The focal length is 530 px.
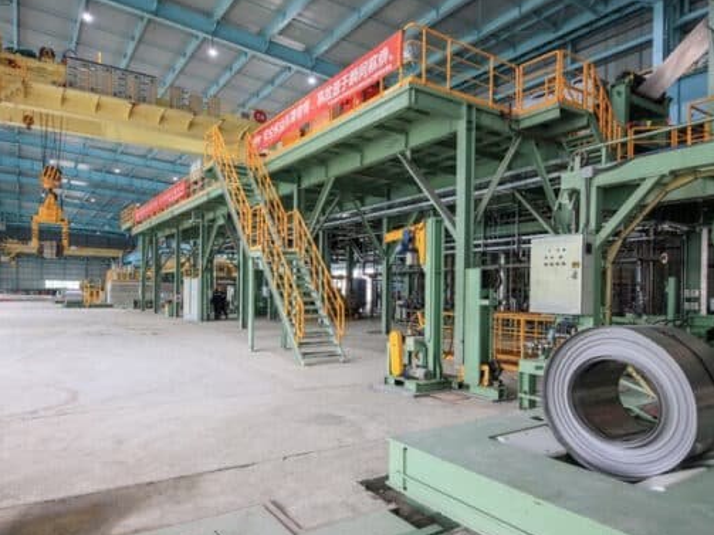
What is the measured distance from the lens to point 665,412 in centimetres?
307

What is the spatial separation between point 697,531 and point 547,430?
1.72 metres

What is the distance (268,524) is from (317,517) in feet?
1.23

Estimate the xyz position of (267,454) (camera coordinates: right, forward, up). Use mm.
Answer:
(-804, 4840, -1763)

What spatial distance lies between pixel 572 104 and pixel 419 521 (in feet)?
24.3

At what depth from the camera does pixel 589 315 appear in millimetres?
5685

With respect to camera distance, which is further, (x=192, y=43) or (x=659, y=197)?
(x=192, y=43)

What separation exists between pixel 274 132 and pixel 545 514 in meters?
11.2

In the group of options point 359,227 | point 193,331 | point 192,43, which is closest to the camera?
point 193,331

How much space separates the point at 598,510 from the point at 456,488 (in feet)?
2.92

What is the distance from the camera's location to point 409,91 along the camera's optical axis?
8.10 metres

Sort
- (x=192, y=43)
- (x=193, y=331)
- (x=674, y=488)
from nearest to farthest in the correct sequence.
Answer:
(x=674, y=488), (x=193, y=331), (x=192, y=43)

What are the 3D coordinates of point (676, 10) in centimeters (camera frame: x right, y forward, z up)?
(947, 1544, 747)

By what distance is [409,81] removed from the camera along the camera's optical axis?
26.5 feet

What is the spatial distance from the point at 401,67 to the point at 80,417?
6.43 metres

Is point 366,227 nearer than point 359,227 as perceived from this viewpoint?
Yes

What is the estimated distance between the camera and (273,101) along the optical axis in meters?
25.4

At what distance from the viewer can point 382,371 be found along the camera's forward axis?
9909 millimetres

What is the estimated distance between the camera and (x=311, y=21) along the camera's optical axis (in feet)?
61.7

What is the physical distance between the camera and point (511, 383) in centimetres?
861

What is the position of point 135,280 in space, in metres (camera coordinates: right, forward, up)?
(-14.52, 35.97, -1.06)

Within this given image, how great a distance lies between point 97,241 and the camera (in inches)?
2185
